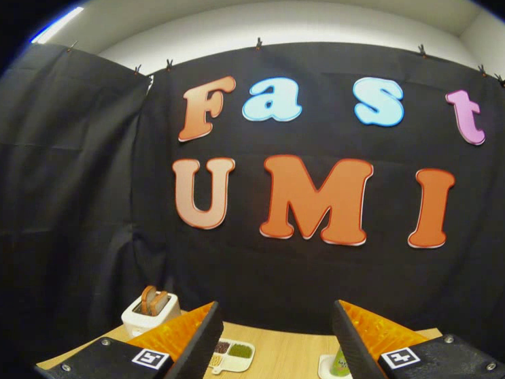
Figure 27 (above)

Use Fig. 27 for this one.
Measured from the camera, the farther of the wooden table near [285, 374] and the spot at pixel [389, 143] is the spot at pixel [389, 143].
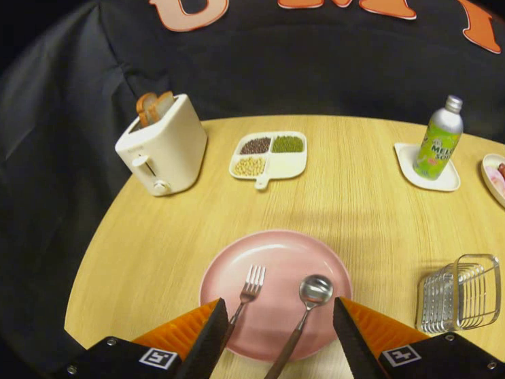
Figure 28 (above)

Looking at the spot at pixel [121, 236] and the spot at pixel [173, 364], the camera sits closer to the spot at pixel [173, 364].
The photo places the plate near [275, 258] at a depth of 30.2cm.
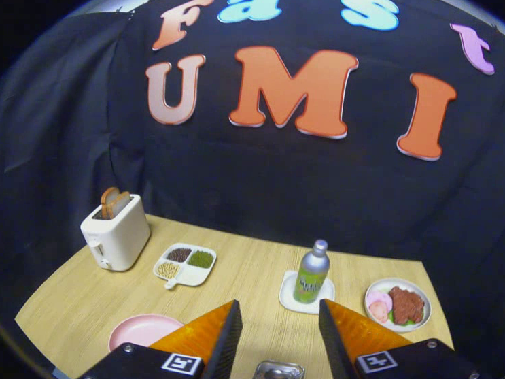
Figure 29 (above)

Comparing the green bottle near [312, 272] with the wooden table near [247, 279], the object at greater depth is the wooden table.
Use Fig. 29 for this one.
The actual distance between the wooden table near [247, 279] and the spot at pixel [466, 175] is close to 75.4cm.
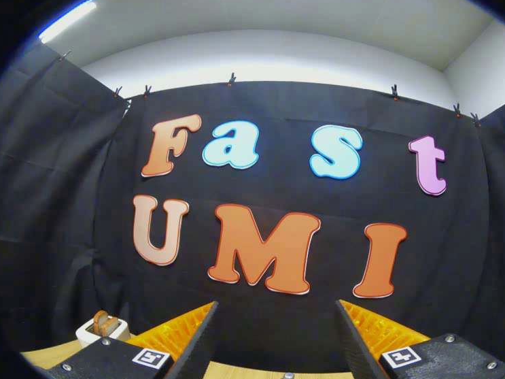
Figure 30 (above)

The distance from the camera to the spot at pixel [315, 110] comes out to 82.8cm.
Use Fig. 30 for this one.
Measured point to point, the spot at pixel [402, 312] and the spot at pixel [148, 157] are 126.2cm apart.
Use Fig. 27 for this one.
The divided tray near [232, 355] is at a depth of 45.7cm.
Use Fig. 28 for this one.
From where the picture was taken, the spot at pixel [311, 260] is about 28.5cm away.
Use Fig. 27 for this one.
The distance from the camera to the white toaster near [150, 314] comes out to 45.5cm.
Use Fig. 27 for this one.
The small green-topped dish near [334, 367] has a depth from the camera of 34.7cm.
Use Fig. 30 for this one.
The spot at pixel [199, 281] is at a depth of 73.6cm.
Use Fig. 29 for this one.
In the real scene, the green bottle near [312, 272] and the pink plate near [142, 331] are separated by 39.7cm, point to point.
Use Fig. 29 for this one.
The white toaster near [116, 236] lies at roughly 47.8cm from the camera.
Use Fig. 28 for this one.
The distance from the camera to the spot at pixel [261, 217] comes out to 37.3cm.
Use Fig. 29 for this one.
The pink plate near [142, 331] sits 33.7cm from the camera.
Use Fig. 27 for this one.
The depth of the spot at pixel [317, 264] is 68.1cm.
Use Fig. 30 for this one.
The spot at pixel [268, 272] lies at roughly 68.5cm from the camera.
